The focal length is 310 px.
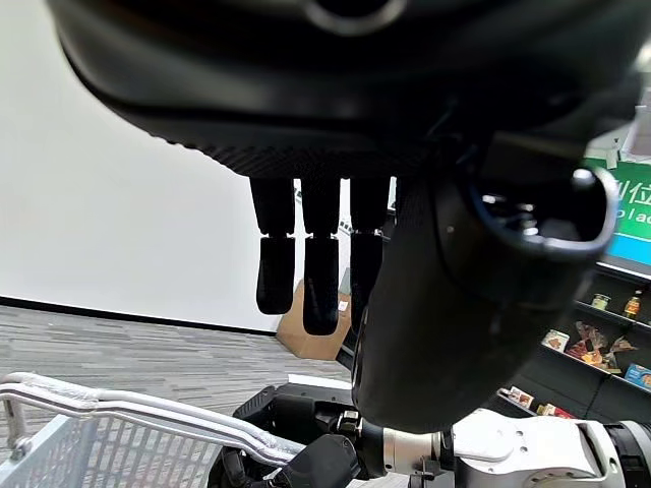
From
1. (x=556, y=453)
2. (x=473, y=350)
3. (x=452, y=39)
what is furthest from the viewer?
(x=556, y=453)

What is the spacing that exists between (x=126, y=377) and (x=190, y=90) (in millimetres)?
1667

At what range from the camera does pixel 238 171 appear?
81mm

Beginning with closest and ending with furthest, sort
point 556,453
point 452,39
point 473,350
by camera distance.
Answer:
point 452,39 < point 473,350 < point 556,453

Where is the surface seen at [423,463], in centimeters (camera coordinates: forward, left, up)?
(25.2, -6.7, -16.8)

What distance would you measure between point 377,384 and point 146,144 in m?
2.02

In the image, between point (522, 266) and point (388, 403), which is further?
point (388, 403)

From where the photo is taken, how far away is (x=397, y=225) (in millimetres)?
72

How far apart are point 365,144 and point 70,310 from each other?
215.6 cm

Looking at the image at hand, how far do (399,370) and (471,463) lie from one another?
0.23m

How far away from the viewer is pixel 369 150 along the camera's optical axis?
6.7 centimetres

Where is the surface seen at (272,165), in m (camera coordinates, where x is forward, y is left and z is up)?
(0.080, 0.018, 0.024)

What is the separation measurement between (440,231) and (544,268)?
0.067 feet

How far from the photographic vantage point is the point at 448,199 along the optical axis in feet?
0.19

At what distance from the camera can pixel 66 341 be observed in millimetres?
1389

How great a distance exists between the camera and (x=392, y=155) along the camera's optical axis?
0.07 m

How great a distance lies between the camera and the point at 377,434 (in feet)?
0.84

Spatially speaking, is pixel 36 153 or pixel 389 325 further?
pixel 36 153

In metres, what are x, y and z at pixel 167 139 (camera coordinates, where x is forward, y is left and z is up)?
(0.065, 0.037, 0.025)

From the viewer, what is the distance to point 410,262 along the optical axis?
68 millimetres

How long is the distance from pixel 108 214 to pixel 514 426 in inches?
78.44

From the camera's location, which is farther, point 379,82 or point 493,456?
point 493,456

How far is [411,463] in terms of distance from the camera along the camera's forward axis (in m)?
0.25
